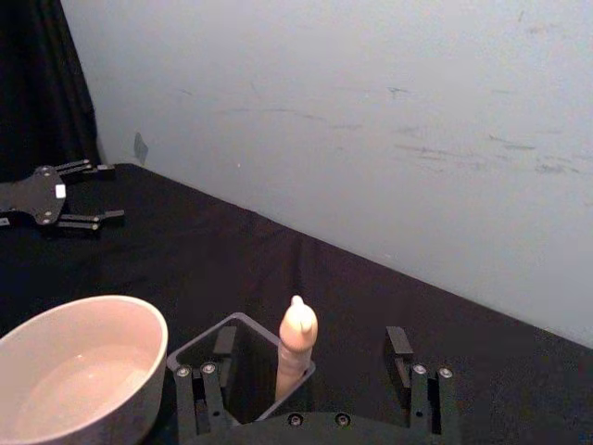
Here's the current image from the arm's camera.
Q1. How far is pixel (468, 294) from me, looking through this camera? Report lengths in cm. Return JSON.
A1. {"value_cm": 42.4}

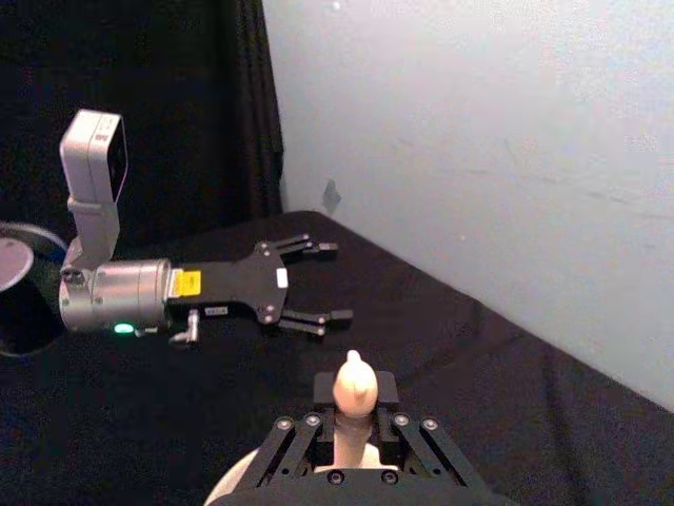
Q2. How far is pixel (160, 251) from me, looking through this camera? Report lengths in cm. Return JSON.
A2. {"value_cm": 73.6}

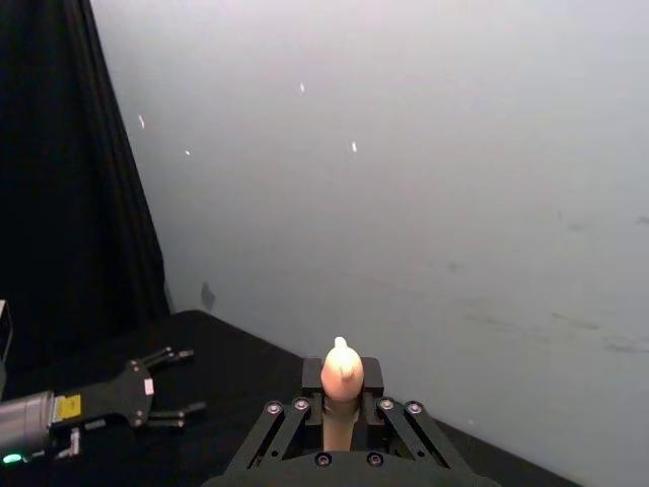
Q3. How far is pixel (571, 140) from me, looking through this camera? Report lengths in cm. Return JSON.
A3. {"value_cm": 33.9}

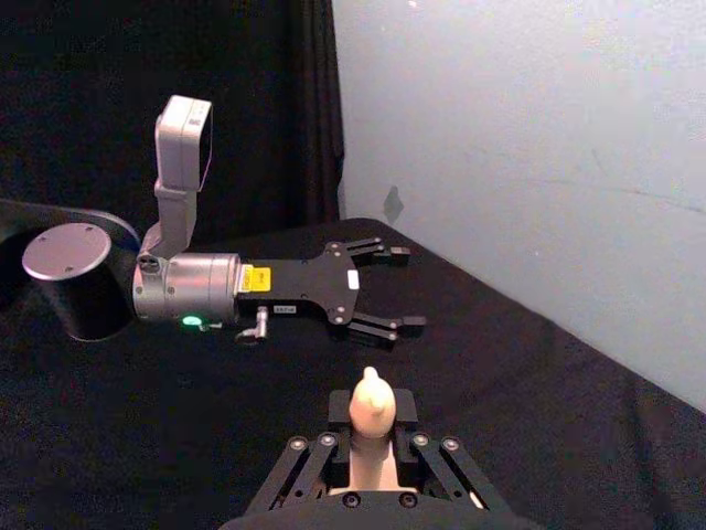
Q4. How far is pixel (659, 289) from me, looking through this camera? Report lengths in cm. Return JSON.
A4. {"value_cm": 41.3}

